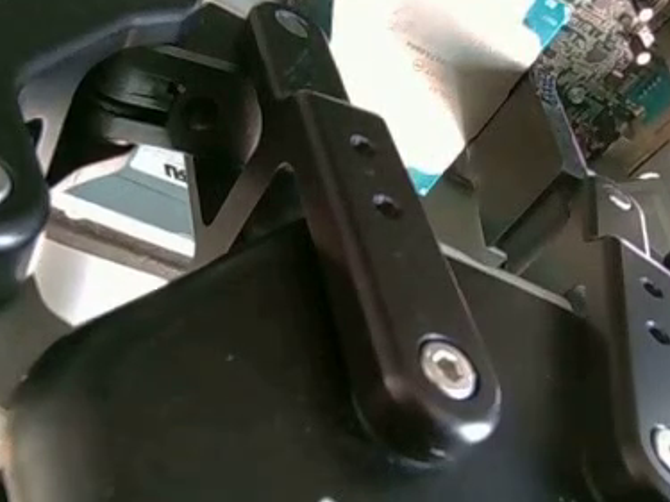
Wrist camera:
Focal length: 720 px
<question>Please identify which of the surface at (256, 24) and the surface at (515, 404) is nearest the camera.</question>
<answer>The surface at (515, 404)</answer>
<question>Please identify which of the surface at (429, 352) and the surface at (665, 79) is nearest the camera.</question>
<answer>The surface at (429, 352)</answer>
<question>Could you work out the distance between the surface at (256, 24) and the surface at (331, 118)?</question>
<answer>2.5 centimeters</answer>
